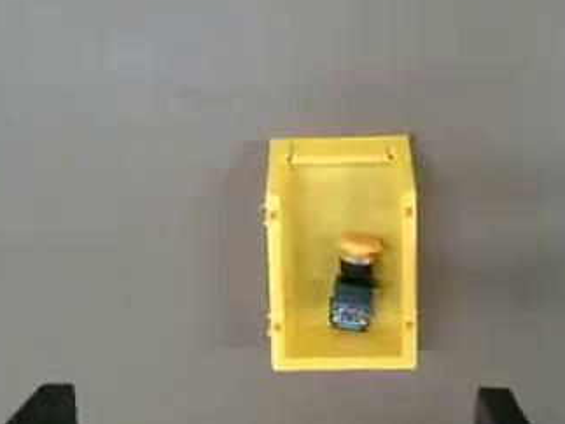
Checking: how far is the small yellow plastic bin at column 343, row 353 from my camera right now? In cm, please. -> Roughly 56.0 cm from the viewpoint.
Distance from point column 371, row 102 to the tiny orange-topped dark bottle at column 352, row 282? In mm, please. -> Looks like 156 mm.
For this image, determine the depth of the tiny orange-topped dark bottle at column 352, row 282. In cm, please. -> Roughly 58.4 cm.
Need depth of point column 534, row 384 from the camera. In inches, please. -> Somewhere near 24.1 in.
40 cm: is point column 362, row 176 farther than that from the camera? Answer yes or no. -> yes
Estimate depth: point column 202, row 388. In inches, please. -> Maybe 25.0 in.
